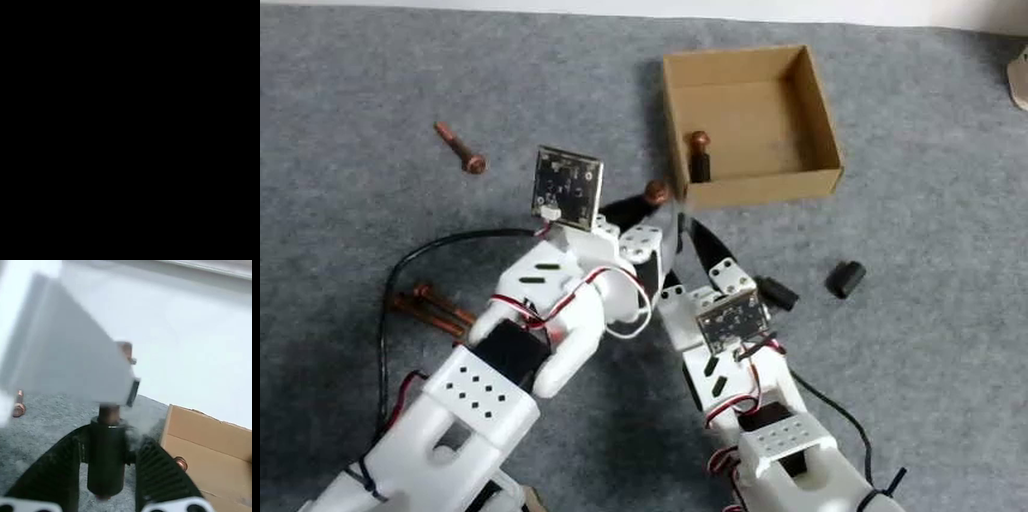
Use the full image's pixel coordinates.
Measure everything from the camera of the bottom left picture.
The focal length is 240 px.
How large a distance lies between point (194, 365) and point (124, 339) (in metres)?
0.141

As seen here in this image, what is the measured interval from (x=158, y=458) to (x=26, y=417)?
270 millimetres

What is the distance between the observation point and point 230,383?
410 mm

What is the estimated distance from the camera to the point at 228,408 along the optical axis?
423 mm

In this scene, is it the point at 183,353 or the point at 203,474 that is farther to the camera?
the point at 183,353

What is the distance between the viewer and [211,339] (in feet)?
1.319

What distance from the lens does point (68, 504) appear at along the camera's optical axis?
7.7 centimetres

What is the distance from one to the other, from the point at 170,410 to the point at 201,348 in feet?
0.440

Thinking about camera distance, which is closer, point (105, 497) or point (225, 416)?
point (105, 497)

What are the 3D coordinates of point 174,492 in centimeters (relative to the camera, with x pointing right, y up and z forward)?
(1.7, -3.6, 8.1)

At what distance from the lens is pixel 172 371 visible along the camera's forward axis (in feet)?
1.446

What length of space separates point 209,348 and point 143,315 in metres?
0.130

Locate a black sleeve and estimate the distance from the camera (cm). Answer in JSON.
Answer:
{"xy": [106, 466], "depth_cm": 11.2}

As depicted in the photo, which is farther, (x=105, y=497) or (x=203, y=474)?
(x=203, y=474)

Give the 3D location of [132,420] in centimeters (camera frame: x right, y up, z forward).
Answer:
(1.1, -5.6, 37.9)

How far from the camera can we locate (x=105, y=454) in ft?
0.363

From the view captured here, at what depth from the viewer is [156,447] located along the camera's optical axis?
107 mm

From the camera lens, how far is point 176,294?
1.321 feet
